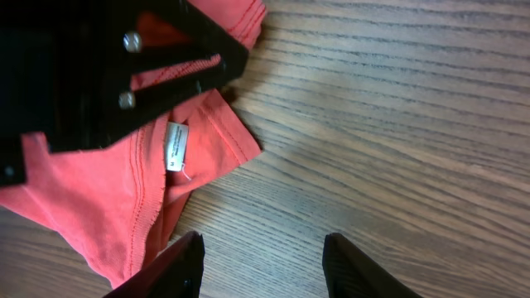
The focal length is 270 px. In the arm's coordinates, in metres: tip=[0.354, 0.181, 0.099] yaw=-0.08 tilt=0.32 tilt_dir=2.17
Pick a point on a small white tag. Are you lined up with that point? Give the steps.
Small white tag: at (177, 129)
Where the gripper would land: (292, 169)
Gap right in the picture ~ -0.077 m
Gap up in the picture ~ 0.030 m
Picture right, in the arm's axes = (cos(yaw), sin(yaw)) = (cos(-0.08), sin(-0.08)) = (0.997, -0.080)
Picture up, in the arm's axes = (-sin(yaw), cos(yaw)) = (0.080, 0.997)
Move = gap right * picture right + gap up * picture up = -0.077 * (0.997, -0.080) + 0.030 * (0.080, 0.997) = (-0.074, 0.036) m
Target = tip + move = (0.354, 0.181) + (-0.074, 0.036) = (0.280, 0.217) m
Distance to move = sqrt((-0.074)**2 + 0.036**2) = 0.082 m
Lined up (within 0.02 m)? 0.082 >= 0.02, so no
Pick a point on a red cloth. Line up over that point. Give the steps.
Red cloth: at (96, 194)
Where the gripper would land: (292, 169)
Gap right in the picture ~ -0.144 m
Gap up in the picture ~ -0.020 m
Picture right, in the arm's axes = (cos(yaw), sin(yaw)) = (cos(-0.08), sin(-0.08)) = (0.997, -0.080)
Picture up, in the arm's axes = (-sin(yaw), cos(yaw)) = (0.080, 0.997)
Move = gap right * picture right + gap up * picture up = -0.144 * (0.997, -0.080) + (-0.020) * (0.080, 0.997) = (-0.145, -0.008) m
Target = tip + move = (0.354, 0.181) + (-0.145, -0.008) = (0.209, 0.173) m
Distance to move = sqrt((-0.145)**2 + (-0.008)**2) = 0.145 m
Lined up before the move (within 0.02 m)? 0.145 >= 0.02, so no
